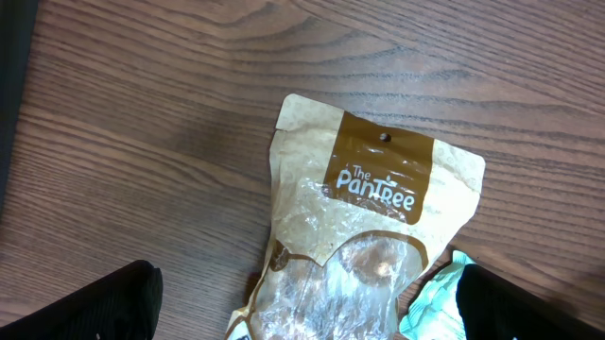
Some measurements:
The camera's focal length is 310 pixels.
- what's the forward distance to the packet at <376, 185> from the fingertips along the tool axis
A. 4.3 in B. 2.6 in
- A.
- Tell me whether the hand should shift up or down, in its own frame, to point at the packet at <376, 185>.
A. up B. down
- B.
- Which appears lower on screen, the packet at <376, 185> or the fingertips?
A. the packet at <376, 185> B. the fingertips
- B.
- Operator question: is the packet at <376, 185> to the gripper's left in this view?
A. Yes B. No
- B.
